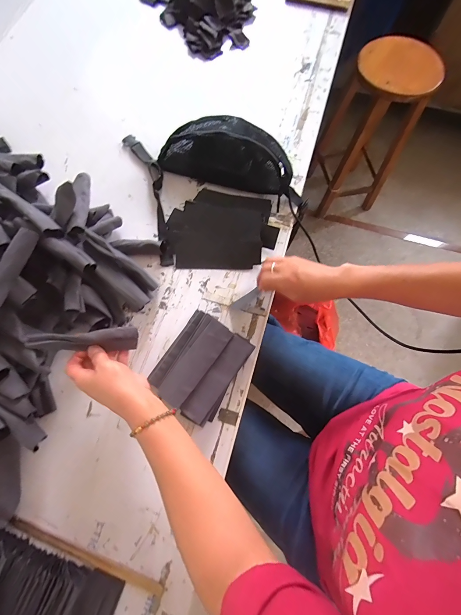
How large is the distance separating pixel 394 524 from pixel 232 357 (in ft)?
0.972

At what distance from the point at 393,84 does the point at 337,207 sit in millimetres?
583

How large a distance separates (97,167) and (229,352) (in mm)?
515

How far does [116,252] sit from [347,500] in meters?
0.490

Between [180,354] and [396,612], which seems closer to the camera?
[396,612]

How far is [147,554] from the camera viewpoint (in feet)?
1.369

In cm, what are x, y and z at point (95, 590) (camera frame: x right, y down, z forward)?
(-18.5, 38.7, 39.0)

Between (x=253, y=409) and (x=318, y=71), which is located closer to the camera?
(x=253, y=409)

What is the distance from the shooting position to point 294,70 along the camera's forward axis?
2.357 ft

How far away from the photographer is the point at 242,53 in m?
0.744

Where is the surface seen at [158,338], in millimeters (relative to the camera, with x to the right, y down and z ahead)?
(-130, 56, 517)

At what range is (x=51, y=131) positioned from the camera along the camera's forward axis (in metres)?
0.666

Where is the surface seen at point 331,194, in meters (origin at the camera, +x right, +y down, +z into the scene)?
(0.490, -0.548, 1.387)

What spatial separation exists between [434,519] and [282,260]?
35.8cm

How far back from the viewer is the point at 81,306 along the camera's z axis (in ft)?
1.513

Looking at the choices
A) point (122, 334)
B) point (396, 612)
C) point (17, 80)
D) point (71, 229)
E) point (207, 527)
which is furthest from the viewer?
point (17, 80)

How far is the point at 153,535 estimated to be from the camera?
16.84 inches

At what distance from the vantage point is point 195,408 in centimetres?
45.7

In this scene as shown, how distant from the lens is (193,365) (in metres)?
0.466

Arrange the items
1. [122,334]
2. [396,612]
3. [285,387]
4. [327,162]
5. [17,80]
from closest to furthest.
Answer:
[396,612], [122,334], [285,387], [17,80], [327,162]

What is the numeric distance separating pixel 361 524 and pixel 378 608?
2.54 inches

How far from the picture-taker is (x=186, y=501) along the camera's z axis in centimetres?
31.9
